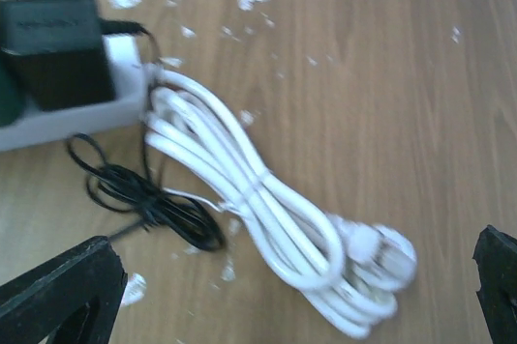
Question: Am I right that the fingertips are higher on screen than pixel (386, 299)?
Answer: Yes.

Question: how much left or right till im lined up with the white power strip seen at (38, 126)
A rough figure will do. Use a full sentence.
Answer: Laterally, the white power strip seen at (38, 126) lies away from the gripper tips by 5 in to the left.

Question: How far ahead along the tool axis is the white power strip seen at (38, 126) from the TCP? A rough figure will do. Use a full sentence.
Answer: The remaining forward travel before the fingers are even with the white power strip seen at (38, 126) is 4 in.

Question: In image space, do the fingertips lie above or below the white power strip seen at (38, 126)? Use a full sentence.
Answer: In the 2D image, the fingertips are below the white power strip seen at (38, 126).

